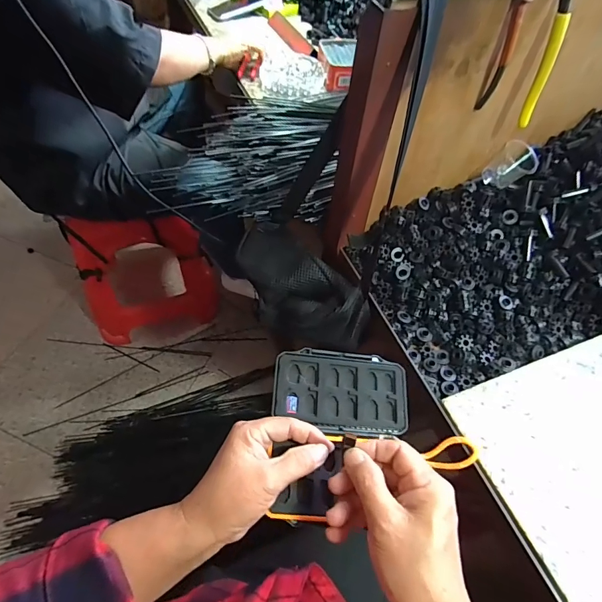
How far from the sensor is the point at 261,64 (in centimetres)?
81.5

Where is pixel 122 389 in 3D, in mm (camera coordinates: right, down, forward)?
(-574, 289, 1234)

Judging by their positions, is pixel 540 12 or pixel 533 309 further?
pixel 533 309

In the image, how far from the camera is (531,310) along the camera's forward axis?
47.5 centimetres

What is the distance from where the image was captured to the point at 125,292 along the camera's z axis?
64.09 inches

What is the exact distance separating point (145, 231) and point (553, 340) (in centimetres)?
98.5

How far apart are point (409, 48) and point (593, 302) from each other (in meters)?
0.374

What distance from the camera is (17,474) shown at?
1.062 meters

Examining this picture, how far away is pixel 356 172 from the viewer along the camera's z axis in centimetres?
45.0

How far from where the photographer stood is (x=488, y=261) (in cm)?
49.7

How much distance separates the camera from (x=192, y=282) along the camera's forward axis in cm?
136.7

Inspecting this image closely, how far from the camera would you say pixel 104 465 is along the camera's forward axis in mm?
1010

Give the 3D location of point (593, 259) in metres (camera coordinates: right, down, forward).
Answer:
(0.366, -0.051, 0.491)

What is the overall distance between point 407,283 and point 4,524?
1.135 metres

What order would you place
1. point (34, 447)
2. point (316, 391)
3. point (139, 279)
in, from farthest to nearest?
point (139, 279)
point (34, 447)
point (316, 391)

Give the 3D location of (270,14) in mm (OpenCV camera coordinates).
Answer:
(-80, -751, 1052)

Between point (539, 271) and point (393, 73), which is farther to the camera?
point (539, 271)

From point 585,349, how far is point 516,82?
324 millimetres

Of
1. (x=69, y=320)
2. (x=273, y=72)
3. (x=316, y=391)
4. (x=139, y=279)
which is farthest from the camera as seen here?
(x=139, y=279)

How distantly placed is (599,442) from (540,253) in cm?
23.2

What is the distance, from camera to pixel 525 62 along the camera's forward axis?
439 millimetres

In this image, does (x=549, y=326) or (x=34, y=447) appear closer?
(x=549, y=326)
